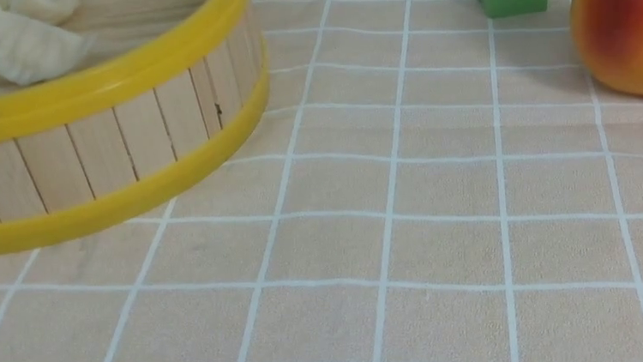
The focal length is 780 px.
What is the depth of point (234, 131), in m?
0.36
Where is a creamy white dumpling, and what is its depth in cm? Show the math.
Pixel: (33, 51)
Edge pixels: (14, 82), (36, 20)
Apparent size = sqrt((36 - 14)**2 + (82 - 20)**2) = 66 px
Actual size ~ 3.1 cm
Depth = focal length * actual size / apparent size = 780 * 3.1 / 66 = 36.6 cm
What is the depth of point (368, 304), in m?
0.29
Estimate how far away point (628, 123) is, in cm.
37.1
